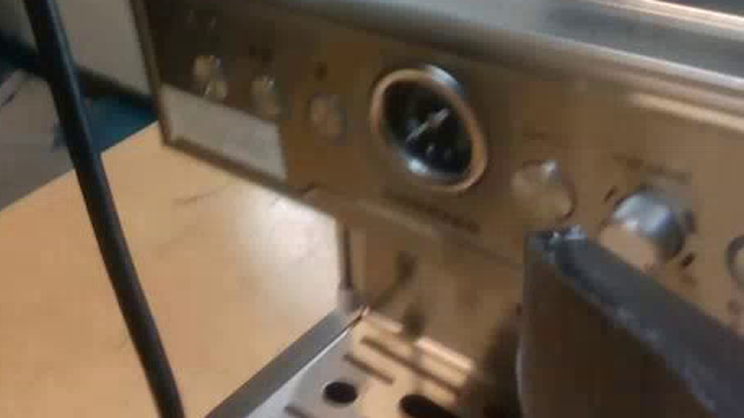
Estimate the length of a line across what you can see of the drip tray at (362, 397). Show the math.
Physical size ≈ 14.1 cm
Edge pixels: (238, 392), (508, 392)
Size in pixels = 508 - 238 = 270 px
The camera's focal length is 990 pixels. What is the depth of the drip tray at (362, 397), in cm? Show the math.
Depth = focal length * physical size / size in pixels = 990 * 14.1 / 270 = 51.7 cm
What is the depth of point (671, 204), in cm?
25.8
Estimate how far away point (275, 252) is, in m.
0.730
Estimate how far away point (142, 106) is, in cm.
214.5
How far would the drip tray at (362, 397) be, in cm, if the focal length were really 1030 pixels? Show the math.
Depth = focal length * physical size / size in pixels = 1030 * 14.1 / 270 = 53.8 cm
